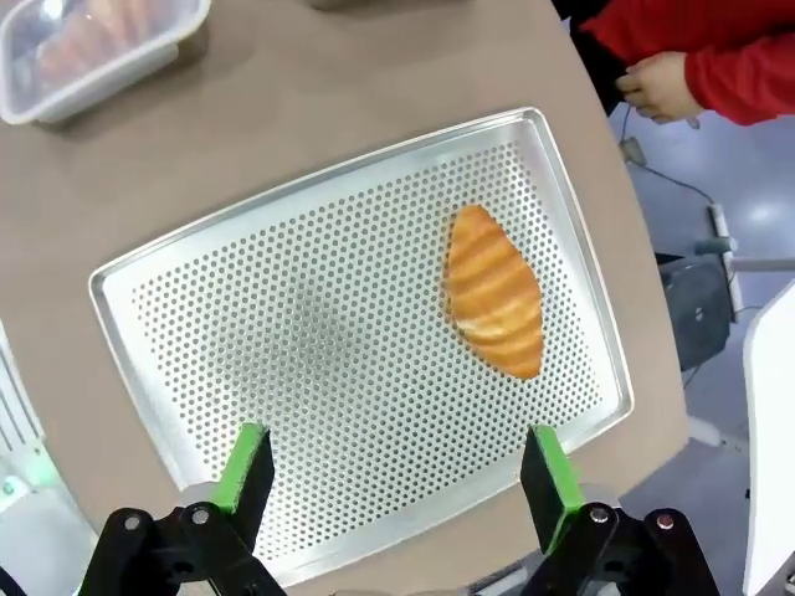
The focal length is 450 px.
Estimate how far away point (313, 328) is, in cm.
34.3
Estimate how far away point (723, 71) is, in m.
0.360
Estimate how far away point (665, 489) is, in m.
1.529
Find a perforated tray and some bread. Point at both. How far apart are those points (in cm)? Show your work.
Perforated tray: at (249, 337), depth ≈ 33.3 cm
Bread: at (493, 308), depth ≈ 32.4 cm
Gap across the image ≈ 18.6 cm
Depth gap = 33.3 - 32.4 = 0.9 cm
Total distance = sqrt(gap across the image^2 + depth gap^2) = sqrt(18.6^2 + 0.9^2) = 18.6 cm
